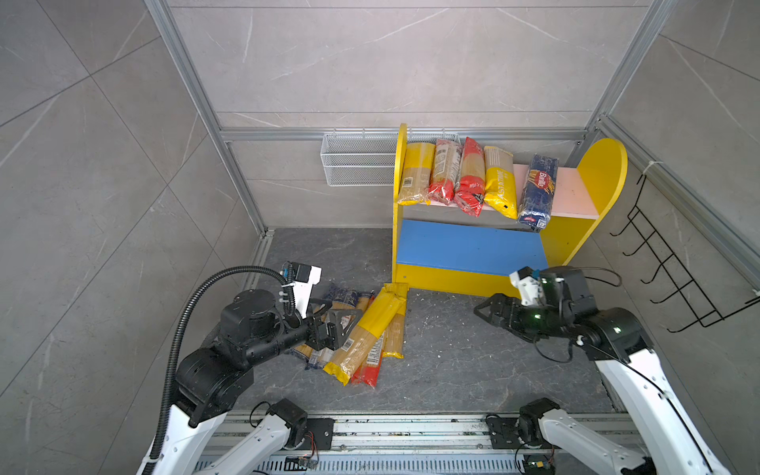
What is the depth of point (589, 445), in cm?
52.9
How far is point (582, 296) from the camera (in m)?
0.481
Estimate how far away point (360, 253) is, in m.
1.149
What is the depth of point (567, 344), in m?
0.911
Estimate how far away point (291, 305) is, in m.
0.462
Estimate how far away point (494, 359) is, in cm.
88.4
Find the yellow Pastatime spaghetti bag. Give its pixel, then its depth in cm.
(503, 198), 68.1 cm
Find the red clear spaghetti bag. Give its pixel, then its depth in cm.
(367, 374), 80.8 cm
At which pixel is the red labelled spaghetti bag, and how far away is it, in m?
(445, 194), 0.686 m
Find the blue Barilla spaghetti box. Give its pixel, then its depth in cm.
(536, 206), 65.4 cm
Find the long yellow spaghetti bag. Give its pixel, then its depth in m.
(342, 363), 0.805 m
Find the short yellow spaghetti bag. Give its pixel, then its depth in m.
(394, 337), 0.893 m
